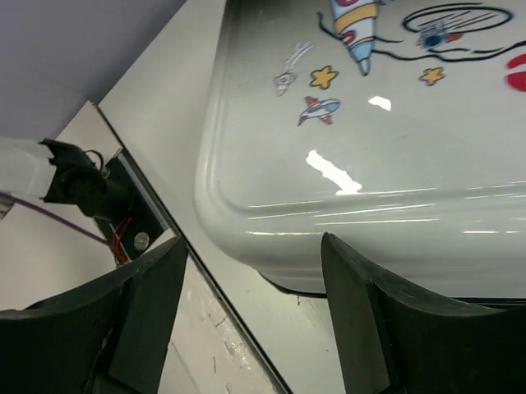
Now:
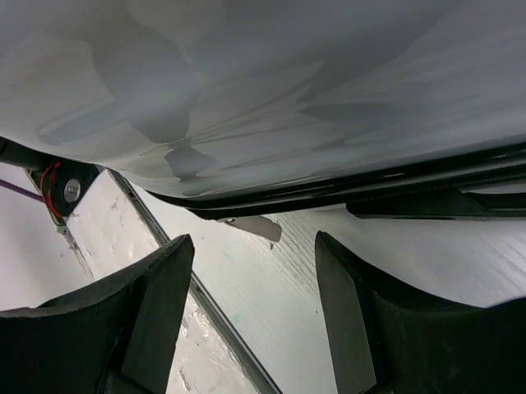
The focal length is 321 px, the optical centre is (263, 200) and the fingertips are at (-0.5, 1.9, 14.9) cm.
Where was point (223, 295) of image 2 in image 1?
[260, 334]
